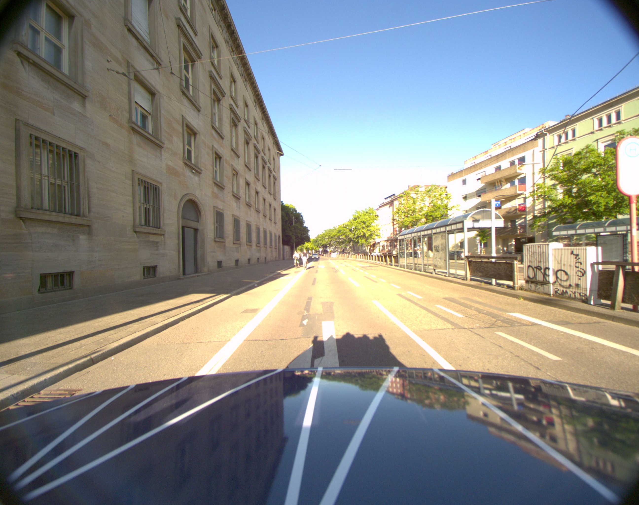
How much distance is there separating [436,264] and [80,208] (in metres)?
14.6

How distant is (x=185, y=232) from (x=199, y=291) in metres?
5.03

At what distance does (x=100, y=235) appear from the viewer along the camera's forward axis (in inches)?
299

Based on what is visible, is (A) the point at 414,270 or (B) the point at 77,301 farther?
(A) the point at 414,270

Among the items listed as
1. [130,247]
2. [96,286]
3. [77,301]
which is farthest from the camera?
[130,247]

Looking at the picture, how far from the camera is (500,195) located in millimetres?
31983

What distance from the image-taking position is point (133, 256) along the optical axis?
886 centimetres

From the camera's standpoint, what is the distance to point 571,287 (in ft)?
18.2

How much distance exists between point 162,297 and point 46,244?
10.4ft

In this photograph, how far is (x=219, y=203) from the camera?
16.4 m

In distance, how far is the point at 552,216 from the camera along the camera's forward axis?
2746cm

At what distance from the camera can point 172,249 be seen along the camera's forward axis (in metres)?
11.2

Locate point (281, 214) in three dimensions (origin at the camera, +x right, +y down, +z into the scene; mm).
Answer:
(-7214, -7339, 41216)

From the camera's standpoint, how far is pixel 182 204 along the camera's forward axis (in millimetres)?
11892

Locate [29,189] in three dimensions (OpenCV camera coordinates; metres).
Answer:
(-7.67, -1.74, 5.91)

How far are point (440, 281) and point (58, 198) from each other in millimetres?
14377

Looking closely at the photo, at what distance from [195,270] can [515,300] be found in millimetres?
15312

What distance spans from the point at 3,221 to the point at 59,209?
118cm

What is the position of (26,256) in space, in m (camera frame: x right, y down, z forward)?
(-7.41, 0.03, 5.65)

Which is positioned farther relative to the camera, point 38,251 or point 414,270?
point 414,270

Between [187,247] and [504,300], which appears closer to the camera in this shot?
[504,300]

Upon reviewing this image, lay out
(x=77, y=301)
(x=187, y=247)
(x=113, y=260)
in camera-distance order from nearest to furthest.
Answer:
(x=77, y=301), (x=113, y=260), (x=187, y=247)

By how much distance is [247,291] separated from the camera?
10233 millimetres
